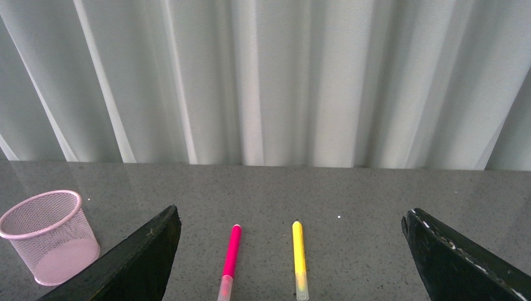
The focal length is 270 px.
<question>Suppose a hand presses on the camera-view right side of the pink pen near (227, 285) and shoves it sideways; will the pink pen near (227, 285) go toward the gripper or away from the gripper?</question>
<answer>Away from the gripper.</answer>
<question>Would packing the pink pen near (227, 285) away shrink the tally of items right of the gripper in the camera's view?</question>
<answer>No.</answer>
